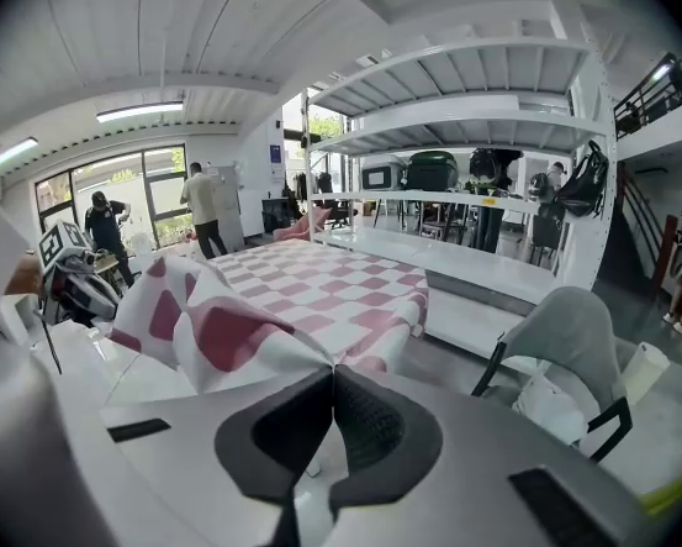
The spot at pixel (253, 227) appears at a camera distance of 13.1 feet.
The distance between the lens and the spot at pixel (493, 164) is 4.6 feet.
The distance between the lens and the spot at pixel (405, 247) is 4.4 feet.
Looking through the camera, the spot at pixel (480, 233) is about 4.9 feet away.
